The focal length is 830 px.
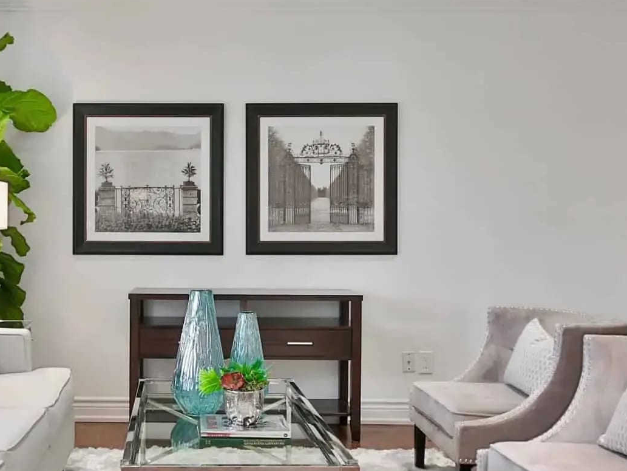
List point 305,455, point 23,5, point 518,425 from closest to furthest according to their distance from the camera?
1. point 305,455
2. point 518,425
3. point 23,5

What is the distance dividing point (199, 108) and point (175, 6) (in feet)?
1.94

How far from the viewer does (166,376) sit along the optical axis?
4.65 m

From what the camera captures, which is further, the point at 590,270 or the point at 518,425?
the point at 590,270

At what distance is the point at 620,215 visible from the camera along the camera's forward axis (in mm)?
4999

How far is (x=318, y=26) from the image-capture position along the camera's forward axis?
188 inches

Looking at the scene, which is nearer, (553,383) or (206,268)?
(553,383)

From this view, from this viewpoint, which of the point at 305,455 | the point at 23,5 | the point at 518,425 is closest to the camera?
the point at 305,455

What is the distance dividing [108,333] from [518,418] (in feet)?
8.03

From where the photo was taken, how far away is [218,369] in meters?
2.65

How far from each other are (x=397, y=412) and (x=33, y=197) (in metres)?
2.44

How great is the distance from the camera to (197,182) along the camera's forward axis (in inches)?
184

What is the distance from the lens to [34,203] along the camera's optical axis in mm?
4587

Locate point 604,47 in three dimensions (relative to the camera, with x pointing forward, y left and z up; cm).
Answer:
(498, -161, 106)

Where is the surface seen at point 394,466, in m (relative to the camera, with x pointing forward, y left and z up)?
(3.81, -0.36, -1.05)

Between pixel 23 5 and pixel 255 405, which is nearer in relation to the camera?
pixel 255 405

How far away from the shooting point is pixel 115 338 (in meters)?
4.62

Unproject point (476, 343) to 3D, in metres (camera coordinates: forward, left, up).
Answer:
(4.88, -0.91, -0.62)

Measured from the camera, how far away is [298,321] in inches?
182

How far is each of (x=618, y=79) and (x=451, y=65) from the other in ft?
3.10

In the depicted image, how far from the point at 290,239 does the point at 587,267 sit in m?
1.71

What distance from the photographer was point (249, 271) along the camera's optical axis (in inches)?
186

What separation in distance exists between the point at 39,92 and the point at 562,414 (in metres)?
3.10
